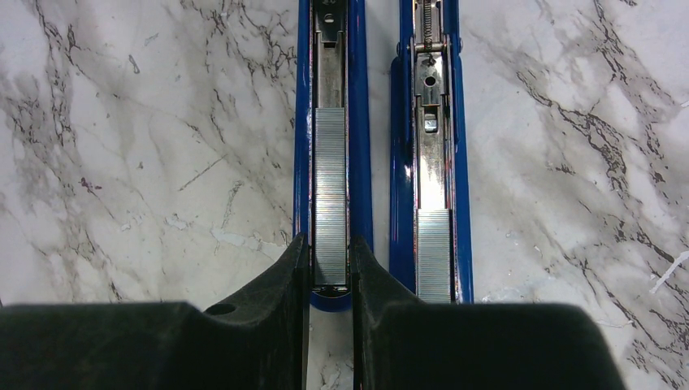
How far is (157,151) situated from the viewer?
18.6cm

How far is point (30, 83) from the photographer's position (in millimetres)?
204

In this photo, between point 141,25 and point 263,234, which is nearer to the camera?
point 263,234

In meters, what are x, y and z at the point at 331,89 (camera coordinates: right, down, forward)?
(-0.006, -0.043, 0.141)

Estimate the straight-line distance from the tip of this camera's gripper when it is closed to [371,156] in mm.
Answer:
45

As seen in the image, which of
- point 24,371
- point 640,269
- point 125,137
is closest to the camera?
point 24,371

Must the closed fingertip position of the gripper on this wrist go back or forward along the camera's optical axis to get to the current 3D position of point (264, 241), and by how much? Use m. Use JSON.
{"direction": "forward", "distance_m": 0.022}

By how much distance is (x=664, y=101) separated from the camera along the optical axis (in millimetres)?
148

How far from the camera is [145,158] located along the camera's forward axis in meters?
0.187

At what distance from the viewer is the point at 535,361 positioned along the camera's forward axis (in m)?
0.031

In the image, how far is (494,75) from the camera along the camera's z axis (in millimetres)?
161

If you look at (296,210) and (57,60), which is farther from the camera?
(57,60)

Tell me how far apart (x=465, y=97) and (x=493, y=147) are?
0.087 ft

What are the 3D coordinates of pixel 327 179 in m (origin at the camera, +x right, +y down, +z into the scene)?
(-0.007, -0.007, 0.138)

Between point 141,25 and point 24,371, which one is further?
point 141,25

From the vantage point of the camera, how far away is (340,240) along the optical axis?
0.135 metres

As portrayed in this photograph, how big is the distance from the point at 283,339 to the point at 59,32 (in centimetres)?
24.1

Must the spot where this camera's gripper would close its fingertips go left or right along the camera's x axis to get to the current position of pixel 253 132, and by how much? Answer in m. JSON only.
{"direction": "left", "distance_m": 0.042}

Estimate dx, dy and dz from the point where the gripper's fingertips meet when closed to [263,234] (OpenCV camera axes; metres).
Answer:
(-0.035, -0.001, 0.023)

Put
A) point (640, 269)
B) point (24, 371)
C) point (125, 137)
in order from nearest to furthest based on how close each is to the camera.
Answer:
point (24, 371)
point (640, 269)
point (125, 137)

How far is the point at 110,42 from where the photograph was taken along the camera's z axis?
197 mm

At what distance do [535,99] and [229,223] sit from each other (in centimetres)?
15.5

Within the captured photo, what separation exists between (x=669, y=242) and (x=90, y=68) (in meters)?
0.298

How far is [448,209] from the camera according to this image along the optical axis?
0.430 ft

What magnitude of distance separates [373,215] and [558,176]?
8.2cm

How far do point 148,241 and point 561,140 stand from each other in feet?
0.672

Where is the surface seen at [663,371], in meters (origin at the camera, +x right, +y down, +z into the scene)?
(0.126, 0.069, 0.139)
